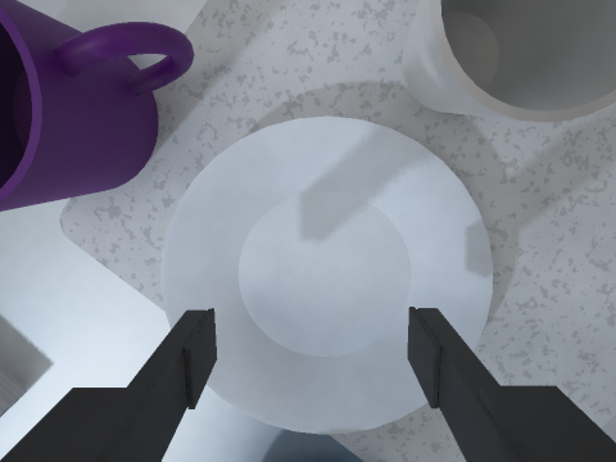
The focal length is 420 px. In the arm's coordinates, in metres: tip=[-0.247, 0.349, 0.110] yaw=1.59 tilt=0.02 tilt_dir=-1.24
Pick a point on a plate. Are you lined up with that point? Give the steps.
Plate: pixel (325, 270)
Where the gripper would land: (313, 293)
Gap right in the image: about 0.006 m
Gap up in the image: about 0.014 m
Image right, in the arm's axes = (cos(yaw), sin(yaw)) = (cos(1.59), sin(1.59)) = (-0.019, 1.000)
Image up, in the arm's axes = (-sin(yaw), cos(yaw)) = (-1.000, -0.019)
Move = gap right * image right + gap up * image up = 0.006 * (-0.019, 1.000) + 0.014 * (-1.000, -0.019) = (-0.014, 0.006) m
New position = tip + move = (-0.247, 0.349) + (-0.014, 0.006) = (-0.261, 0.355) m
Length of the move = sqrt((-0.014)^2 + 0.006^2) = 0.015 m
Lined up (within 0.02 m)? 0.015 < 0.02, so yes
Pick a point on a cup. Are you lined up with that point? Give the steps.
Cup: pixel (534, 54)
Where the gripper would land: (313, 293)
Gap right in the image: about 0.092 m
Gap up in the image: about 0.114 m
Image right, in the arm's axes = (cos(yaw), sin(yaw)) = (cos(1.59), sin(1.59)) = (-0.019, 1.000)
Image up, in the arm's axes = (-sin(yaw), cos(yaw)) = (-1.000, -0.019)
Move = gap right * image right + gap up * image up = 0.092 * (-0.019, 1.000) + 0.114 * (-1.000, -0.019) = (-0.116, 0.090) m
New position = tip + move = (-0.247, 0.349) + (-0.116, 0.090) = (-0.363, 0.439) m
Length of the move = sqrt((-0.116)^2 + 0.090^2) = 0.147 m
Lined up (within 0.02 m)? 0.147 >= 0.02, so no
